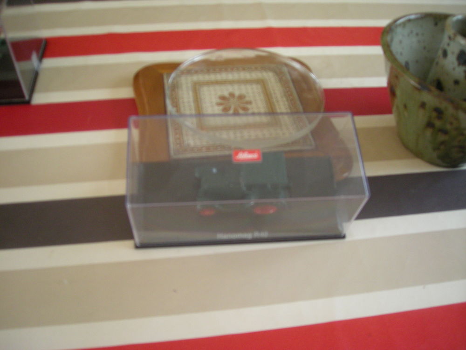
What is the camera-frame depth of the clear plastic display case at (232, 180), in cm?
32.1
